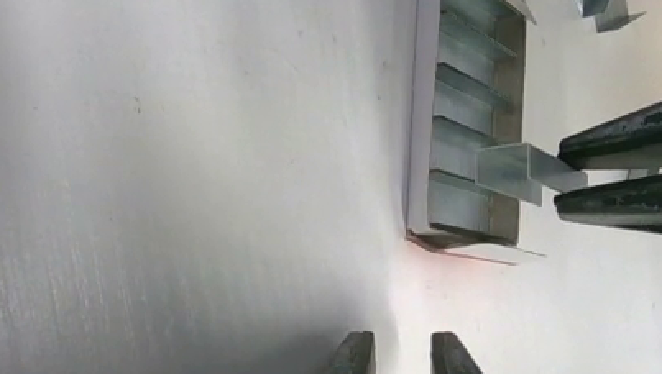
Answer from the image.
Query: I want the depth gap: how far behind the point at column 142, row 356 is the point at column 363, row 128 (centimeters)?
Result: 4.4
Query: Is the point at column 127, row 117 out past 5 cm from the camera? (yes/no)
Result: yes
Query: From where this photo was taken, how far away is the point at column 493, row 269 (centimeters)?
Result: 19.6
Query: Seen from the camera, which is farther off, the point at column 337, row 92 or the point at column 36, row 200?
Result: point at column 337, row 92
